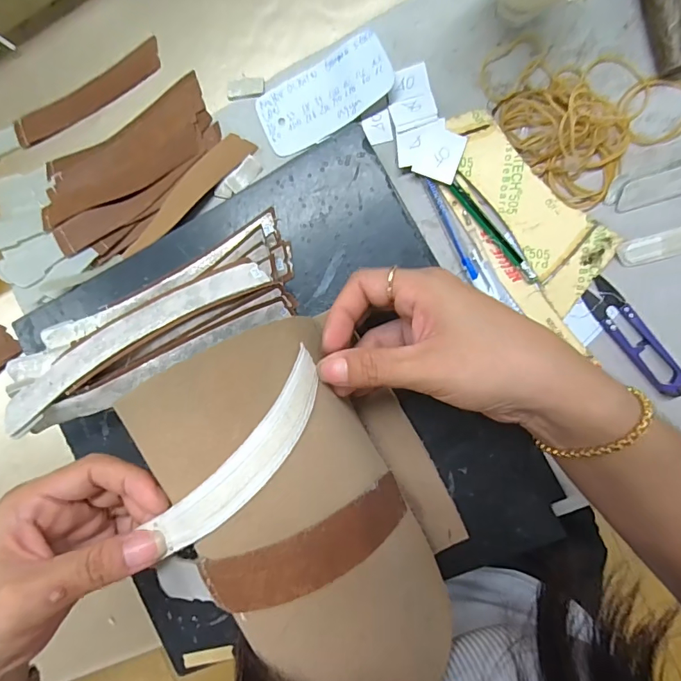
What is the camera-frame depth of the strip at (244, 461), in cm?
20.0
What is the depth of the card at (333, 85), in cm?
33.0
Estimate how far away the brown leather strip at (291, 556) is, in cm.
20.1
